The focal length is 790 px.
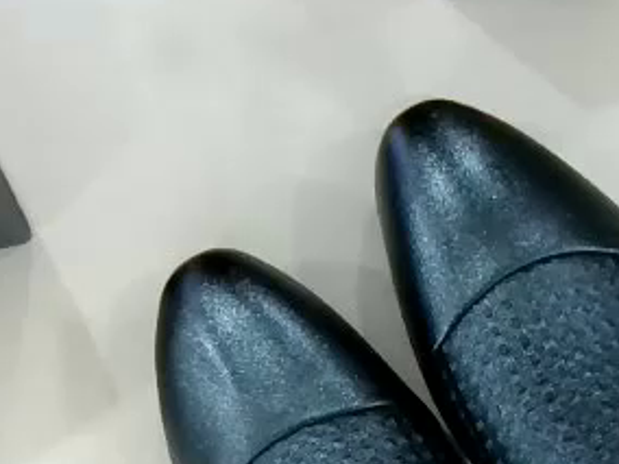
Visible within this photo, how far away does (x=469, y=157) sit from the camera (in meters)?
0.219

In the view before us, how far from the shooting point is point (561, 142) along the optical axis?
10.16 inches

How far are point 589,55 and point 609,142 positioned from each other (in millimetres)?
33

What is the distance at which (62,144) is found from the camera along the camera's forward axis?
0.283 meters

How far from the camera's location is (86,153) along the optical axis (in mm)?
281

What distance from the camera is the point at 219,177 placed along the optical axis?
0.892ft

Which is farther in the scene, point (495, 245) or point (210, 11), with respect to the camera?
point (210, 11)

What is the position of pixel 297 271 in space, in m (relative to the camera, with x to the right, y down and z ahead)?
(-0.004, 0.013, 0.262)

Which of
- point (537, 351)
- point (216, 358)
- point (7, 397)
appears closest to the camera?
point (537, 351)

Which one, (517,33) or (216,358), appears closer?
(216,358)

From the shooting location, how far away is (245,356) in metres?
0.216

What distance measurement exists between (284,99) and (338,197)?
4.1cm

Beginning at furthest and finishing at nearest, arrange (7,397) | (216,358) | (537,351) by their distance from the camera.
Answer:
(7,397)
(216,358)
(537,351)

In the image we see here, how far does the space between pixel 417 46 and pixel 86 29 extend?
126mm

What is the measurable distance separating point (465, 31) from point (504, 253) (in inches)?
3.93

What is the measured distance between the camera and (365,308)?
0.839 feet

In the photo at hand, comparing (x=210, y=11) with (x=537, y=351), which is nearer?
(x=537, y=351)

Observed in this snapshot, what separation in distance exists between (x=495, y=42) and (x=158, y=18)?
12.4 centimetres

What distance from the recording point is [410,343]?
227 mm

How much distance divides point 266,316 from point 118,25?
0.455 ft

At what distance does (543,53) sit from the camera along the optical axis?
26.5 centimetres

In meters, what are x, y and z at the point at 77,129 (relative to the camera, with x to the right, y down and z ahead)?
(-0.086, -0.039, 0.283)

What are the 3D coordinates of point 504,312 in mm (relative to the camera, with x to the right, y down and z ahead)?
(51, 21, 200)
